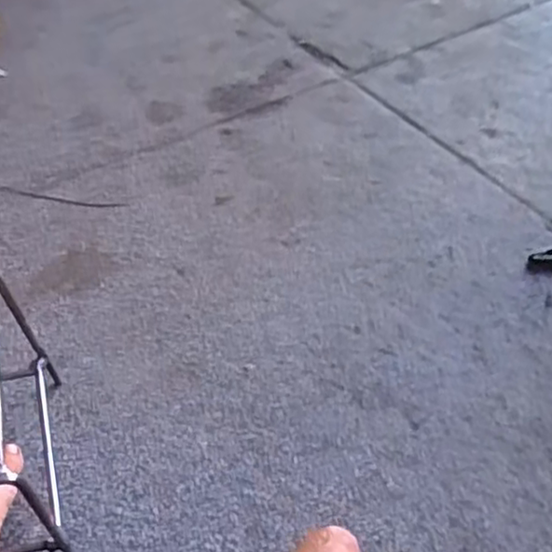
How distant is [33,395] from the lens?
0.774 m

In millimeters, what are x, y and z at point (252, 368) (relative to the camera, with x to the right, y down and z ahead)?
(-32, 117, 827)

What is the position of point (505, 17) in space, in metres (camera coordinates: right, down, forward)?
(0.421, -0.471, 1.454)

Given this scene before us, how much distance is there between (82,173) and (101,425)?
469 millimetres

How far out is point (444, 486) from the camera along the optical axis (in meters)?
0.731

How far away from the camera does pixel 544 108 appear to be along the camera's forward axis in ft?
4.069

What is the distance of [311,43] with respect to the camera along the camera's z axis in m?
1.376

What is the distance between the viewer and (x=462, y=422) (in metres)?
0.792

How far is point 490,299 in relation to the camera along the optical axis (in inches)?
36.46

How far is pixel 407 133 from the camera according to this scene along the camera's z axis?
45.69 inches

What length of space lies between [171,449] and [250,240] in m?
0.360

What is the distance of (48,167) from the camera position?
1.075 meters

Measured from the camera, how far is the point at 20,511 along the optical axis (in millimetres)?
665

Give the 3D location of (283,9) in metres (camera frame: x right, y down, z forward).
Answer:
(0.004, -0.541, 1.548)

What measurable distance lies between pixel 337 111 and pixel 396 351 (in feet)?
1.645

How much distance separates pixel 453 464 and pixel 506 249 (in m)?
0.357

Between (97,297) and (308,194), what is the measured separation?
35.8 cm

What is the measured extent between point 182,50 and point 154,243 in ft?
1.579
